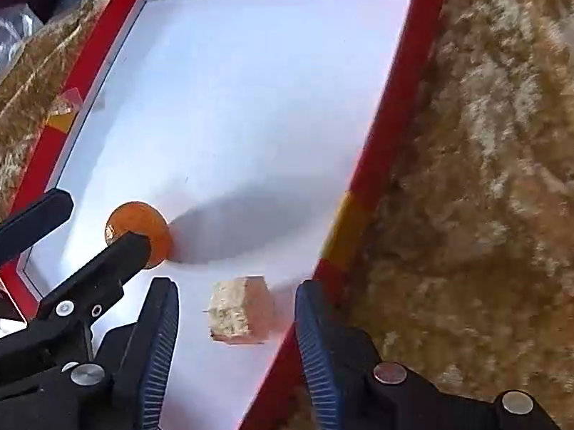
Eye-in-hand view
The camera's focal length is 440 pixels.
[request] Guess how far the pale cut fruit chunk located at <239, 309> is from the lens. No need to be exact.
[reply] 16 cm
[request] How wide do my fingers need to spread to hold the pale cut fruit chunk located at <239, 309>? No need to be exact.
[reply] 3 cm
